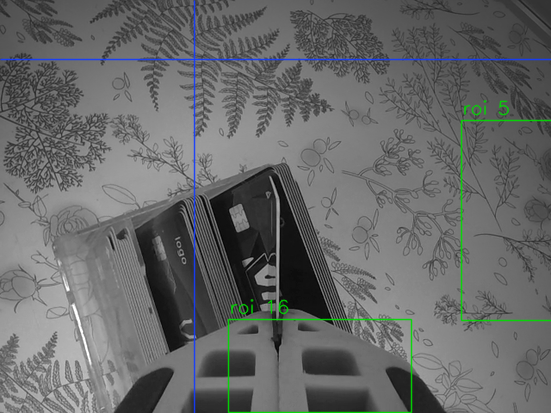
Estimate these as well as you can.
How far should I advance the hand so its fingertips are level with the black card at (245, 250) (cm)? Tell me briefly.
Around 5.0 cm forward.
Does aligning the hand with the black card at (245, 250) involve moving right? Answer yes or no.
no
